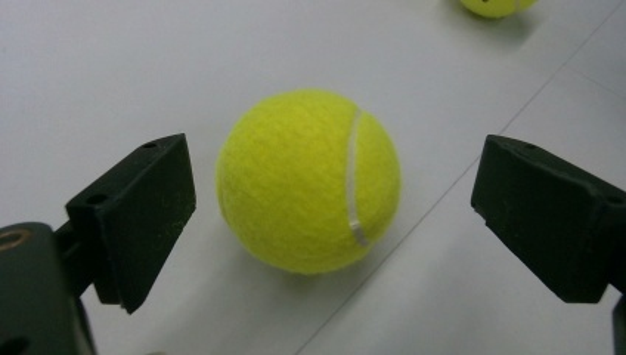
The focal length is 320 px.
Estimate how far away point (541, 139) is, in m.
0.182
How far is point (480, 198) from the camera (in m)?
0.093
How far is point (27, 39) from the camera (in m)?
0.195
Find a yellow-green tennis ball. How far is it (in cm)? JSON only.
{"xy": [307, 181], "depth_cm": 8.9}
